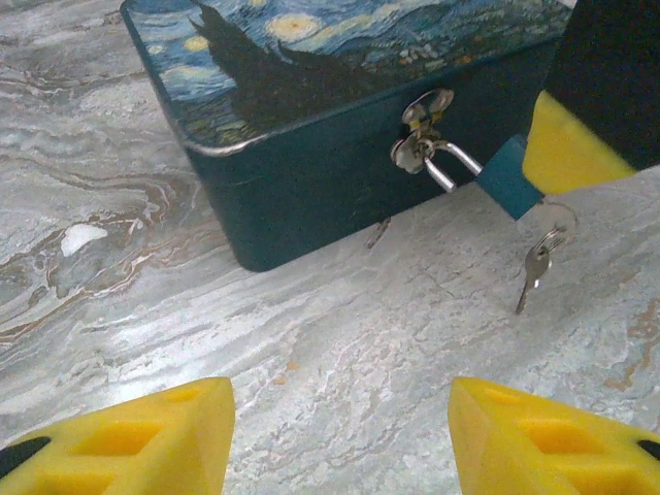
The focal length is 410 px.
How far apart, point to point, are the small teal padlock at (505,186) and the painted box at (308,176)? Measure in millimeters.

68

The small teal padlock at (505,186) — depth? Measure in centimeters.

13.2

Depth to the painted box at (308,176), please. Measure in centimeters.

14.8

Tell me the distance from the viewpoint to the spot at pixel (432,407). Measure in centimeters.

15.0

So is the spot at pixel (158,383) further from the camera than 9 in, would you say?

no

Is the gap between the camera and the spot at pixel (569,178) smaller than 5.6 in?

yes

